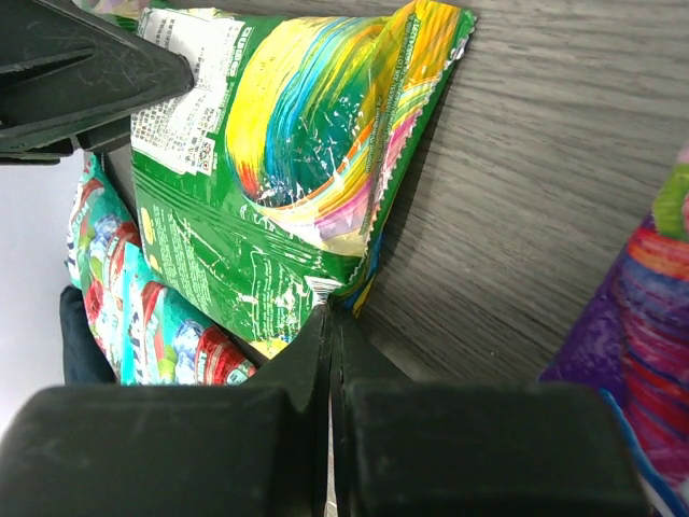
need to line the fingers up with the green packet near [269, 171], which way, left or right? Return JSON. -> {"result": "left"}
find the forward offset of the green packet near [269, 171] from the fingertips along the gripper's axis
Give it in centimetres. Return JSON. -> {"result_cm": 2.5}
